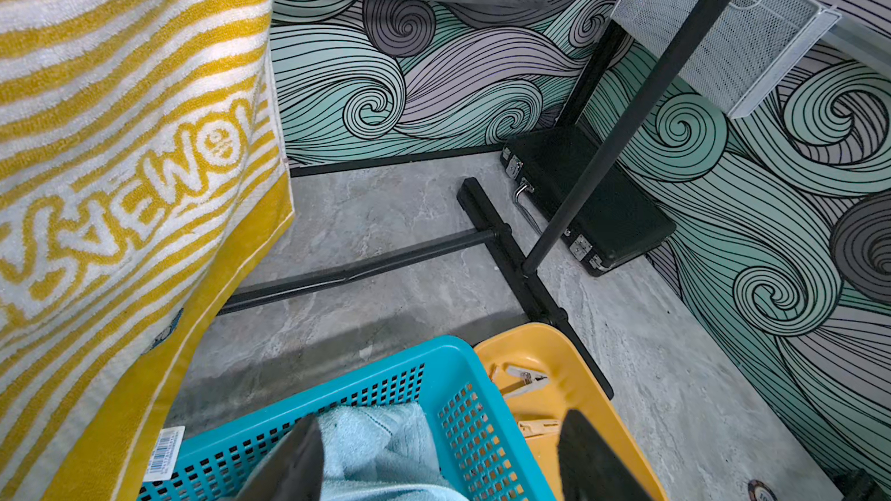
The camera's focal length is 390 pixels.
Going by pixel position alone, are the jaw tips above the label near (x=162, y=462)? yes
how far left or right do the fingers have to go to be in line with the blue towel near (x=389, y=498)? left by 4.4 cm
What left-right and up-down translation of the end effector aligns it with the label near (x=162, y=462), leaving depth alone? left by 21.0 cm / down by 20.6 cm
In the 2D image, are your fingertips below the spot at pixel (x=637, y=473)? no
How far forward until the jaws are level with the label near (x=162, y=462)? 11.6 cm
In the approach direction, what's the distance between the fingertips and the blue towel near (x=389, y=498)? 12.5 cm
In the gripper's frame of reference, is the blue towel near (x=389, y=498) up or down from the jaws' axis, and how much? down by 26.6 cm
